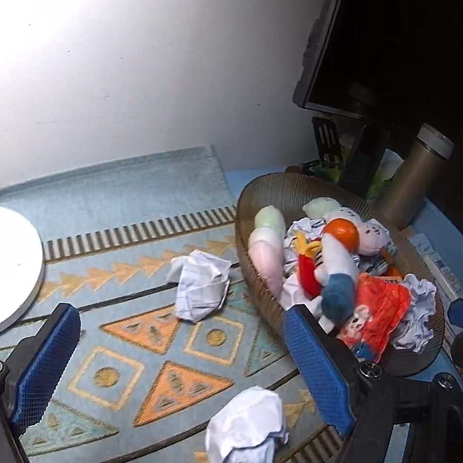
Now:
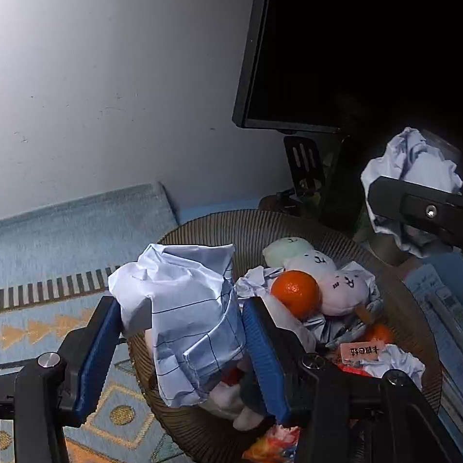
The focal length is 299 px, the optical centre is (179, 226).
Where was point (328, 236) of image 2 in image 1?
[351, 199]
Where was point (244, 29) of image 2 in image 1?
[294, 25]
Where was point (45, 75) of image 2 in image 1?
[137, 41]
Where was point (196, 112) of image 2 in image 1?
[249, 89]
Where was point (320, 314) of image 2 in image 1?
[356, 254]
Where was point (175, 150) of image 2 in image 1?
[228, 119]
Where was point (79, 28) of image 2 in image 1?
[171, 4]
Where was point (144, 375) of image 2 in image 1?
[262, 287]
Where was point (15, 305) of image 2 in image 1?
[97, 249]
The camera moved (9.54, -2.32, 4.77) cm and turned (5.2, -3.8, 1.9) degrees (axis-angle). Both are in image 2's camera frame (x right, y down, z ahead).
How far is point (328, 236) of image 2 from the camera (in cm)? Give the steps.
In image 1: (351, 199)
Lens distortion: too large to triangulate
Depth ≈ 29.6 cm
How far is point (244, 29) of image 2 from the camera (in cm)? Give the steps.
In image 1: (294, 25)
Lens distortion: too large to triangulate
Depth ≈ 28.5 cm
